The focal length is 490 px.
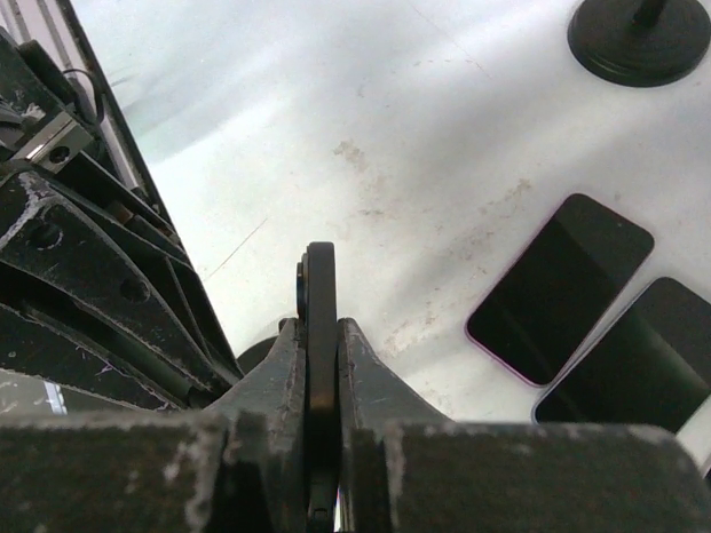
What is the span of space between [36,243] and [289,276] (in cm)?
27.1

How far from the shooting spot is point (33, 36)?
1.699 ft

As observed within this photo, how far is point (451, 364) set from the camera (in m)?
0.357

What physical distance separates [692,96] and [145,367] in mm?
475

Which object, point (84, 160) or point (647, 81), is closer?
point (84, 160)

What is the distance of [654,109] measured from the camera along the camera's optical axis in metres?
0.426

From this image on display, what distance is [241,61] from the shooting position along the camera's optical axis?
1.582 feet

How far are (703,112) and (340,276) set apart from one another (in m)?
0.329

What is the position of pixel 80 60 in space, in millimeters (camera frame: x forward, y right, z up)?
(499, -289, 218)

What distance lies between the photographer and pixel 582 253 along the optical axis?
0.374 metres

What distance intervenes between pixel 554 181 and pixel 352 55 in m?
0.222

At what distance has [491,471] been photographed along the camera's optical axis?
3.3cm

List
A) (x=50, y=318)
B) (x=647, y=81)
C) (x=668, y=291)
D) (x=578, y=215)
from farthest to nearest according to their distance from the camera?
(x=647, y=81) → (x=578, y=215) → (x=668, y=291) → (x=50, y=318)

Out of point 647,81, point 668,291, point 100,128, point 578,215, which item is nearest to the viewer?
point 668,291

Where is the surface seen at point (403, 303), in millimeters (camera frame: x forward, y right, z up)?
(376, 36, -28)

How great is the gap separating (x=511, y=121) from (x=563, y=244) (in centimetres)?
12.2

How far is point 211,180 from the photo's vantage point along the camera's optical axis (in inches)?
16.99

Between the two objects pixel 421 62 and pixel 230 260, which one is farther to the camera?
pixel 421 62

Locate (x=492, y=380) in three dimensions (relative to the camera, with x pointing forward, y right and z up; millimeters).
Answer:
(351, 96, -80)

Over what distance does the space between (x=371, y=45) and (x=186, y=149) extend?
20.3 cm

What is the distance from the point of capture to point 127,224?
0.531 feet

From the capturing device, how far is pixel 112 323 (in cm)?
14.8

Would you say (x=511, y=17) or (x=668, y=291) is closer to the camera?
(x=668, y=291)
